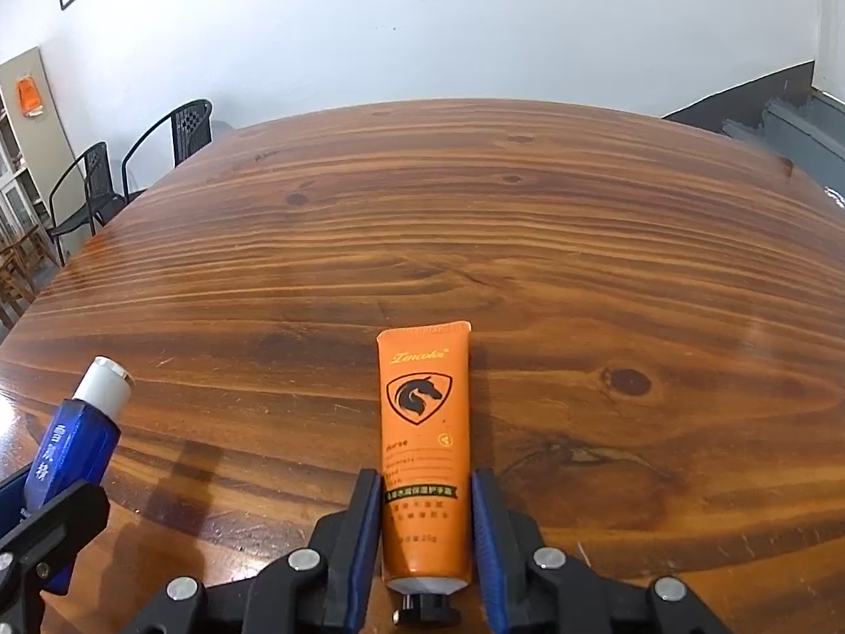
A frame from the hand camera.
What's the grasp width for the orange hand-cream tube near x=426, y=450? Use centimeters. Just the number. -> 2.6
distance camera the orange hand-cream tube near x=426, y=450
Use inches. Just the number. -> 4.7
